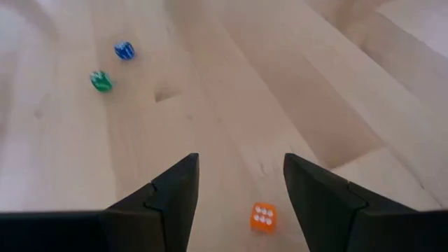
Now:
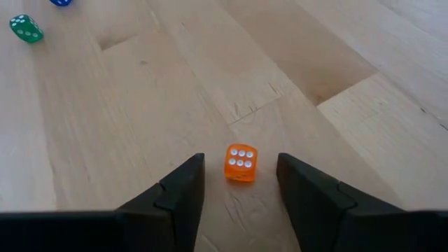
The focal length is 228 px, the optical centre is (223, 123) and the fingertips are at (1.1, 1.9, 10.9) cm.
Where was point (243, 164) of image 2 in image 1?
[265, 221]
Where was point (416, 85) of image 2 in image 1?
[419, 162]
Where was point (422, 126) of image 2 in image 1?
[421, 202]
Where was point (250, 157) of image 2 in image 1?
[271, 216]
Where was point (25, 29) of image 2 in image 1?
[101, 82]
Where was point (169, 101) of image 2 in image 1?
[208, 155]
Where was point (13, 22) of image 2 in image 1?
[93, 76]
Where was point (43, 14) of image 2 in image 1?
[112, 66]
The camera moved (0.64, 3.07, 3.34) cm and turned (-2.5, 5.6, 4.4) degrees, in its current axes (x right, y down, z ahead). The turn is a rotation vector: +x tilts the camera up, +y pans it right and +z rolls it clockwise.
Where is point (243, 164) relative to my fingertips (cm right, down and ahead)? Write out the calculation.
Same point in image 1: (265, 221)
Lens distortion: small
With the camera's turn undone = (265, 221) rotated by (2.5, -5.6, -4.4) degrees = (249, 206)
Parallax in y = 206 - 164 = 42 px
Pixels from centre = 206 - 123 = 83 px
Depth = (focal length * move down - pixels from centre * move ahead) / parallax = (228 * 3.07 - 83 * 3.34) / 42 = (699.96 - 277.22) / 42 = 422.74 / 42 = 10.1 cm
Right of the camera = (x - centre x) * depth / focal length = (243 - 223) * 10.1 / 228 = 0.9 cm
Down from the camera = (y - centre y) * depth / focal length = (164 - 123) * 10.1 / 228 = 1.8 cm
From the fingertips = (right, down, depth) - fingertips = (0.9, 1.8, 10.1) - (1.1, 1.9, 10.9) = (-0.2, -0.1, -0.8) cm
Between the fingers? yes
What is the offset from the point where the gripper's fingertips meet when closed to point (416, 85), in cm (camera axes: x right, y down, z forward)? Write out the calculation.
Same point in image 1: (419, 162)
Lens distortion: small
With the camera's turn undone = (419, 162) rotated by (2.5, -5.6, -4.4) degrees = (384, 136)
Parallax in y = 136 - 85 = 51 px
Pixels from centre = 136 - 123 = 13 px
Depth = (focal length * move down - pixels from centre * move ahead) / parallax = (228 * 3.07 - 13 * 3.34) / 51 = (699.96 - 43.42) / 51 = 656.54 / 51 = 12.9 cm
Right of the camera ~ 11.1 cm
Down from the camera ~ -2.2 cm
From the fingertips = (right, down, depth) - fingertips = (11.1, -2.2, 12.9) - (1.1, 1.9, 10.9) = (10.0, -4.1, 2.0) cm
Between the fingers? no
